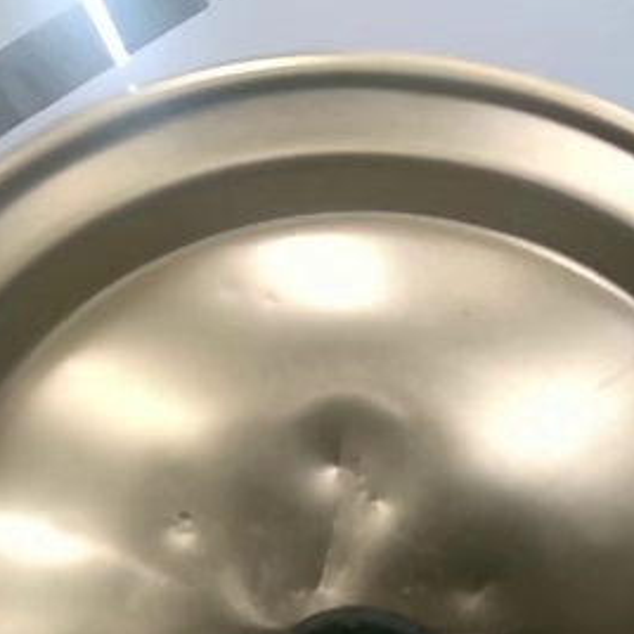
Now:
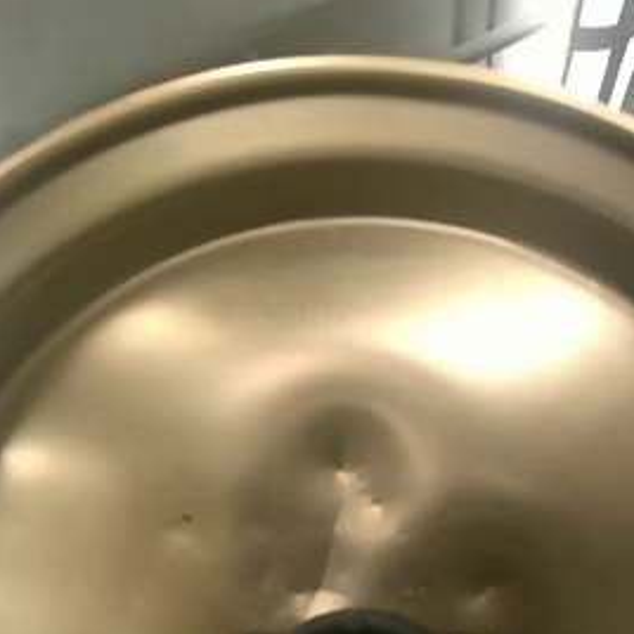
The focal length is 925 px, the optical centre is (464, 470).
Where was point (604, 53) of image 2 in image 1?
out of view
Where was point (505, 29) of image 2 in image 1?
out of view
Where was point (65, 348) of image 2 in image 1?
moved
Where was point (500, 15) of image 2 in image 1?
out of view
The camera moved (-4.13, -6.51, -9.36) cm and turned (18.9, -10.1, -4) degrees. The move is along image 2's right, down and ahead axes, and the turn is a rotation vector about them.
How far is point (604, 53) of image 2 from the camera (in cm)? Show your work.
Same point in image 1: out of view, so can't triangulate
Depth by eye ~ 241.1 cm
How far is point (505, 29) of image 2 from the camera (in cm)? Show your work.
Same point in image 1: out of view, so can't triangulate
Depth by eye ~ 241.0 cm
